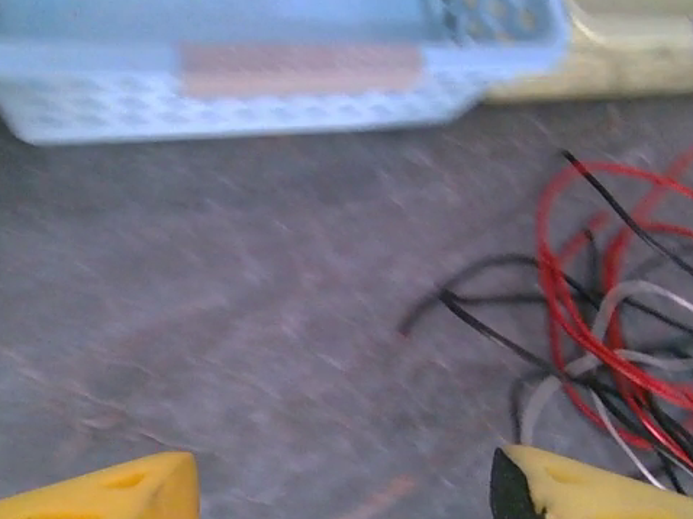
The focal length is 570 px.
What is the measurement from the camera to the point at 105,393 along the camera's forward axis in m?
0.21

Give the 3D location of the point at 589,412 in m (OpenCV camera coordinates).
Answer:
(0.119, 0.075, 0.281)

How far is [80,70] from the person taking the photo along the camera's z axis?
0.15m

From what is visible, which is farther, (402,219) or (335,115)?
(402,219)

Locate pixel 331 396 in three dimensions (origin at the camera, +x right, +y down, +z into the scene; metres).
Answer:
(-0.007, 0.059, 0.243)

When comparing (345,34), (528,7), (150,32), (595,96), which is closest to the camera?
(528,7)

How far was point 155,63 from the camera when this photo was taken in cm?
16.1

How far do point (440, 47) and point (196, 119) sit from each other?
96mm

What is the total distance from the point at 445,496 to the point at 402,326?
3.02 inches

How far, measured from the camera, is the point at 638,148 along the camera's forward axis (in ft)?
1.09

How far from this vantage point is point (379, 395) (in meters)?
0.25

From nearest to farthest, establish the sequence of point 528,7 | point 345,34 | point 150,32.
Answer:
point 528,7 → point 150,32 → point 345,34

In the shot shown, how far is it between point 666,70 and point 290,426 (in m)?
0.26

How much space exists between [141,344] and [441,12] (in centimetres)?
20.8

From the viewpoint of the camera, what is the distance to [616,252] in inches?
11.82

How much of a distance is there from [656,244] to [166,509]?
311 mm

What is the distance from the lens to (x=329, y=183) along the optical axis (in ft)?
0.86

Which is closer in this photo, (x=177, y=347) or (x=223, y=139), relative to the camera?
(x=177, y=347)

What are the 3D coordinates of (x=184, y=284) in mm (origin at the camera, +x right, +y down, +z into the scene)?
(-66, 10, 232)

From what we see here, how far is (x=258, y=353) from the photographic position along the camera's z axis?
23.7 cm

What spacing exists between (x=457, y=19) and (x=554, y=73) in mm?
53

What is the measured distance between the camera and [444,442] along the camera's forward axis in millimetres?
256
